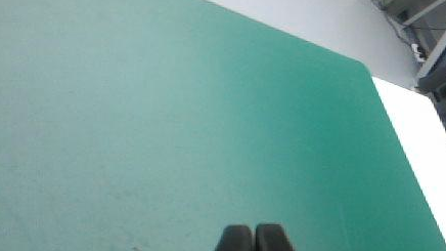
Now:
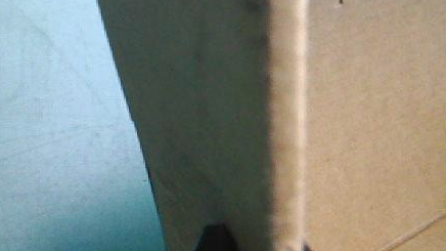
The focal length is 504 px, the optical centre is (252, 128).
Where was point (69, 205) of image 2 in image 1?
out of view
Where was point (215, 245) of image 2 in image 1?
on the gripper
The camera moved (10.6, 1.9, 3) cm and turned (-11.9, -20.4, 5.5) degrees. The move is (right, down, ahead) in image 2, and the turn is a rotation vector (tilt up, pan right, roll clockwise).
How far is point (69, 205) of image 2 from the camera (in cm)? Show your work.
Match in image 1: out of view, so can't triangulate
Depth by eye: about 33.2 cm
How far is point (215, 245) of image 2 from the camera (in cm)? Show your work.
Match in image 1: it moves with the camera, so can't triangulate
Depth by eye: about 10.3 cm
